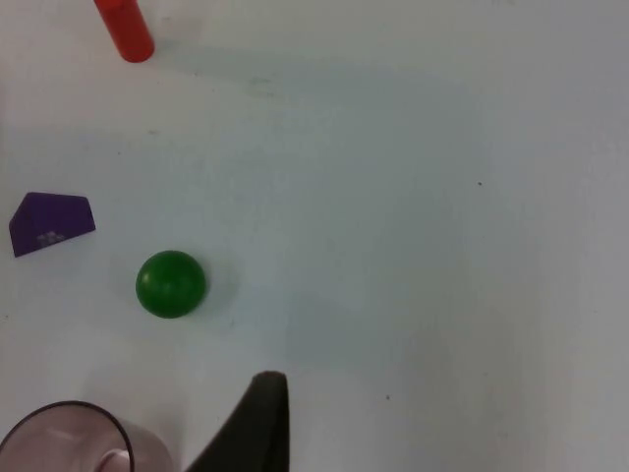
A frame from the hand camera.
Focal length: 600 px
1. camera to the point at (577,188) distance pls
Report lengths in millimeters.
It's about 443 mm away.
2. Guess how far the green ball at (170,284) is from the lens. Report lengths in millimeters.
382 mm from the camera.
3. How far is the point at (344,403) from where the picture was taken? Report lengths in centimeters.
It's about 38.3 cm away.
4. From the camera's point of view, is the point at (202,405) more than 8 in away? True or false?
true
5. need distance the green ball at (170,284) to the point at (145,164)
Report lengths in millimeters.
Around 122 mm, point to point.
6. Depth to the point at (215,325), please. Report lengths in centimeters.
The depth is 40.6 cm.
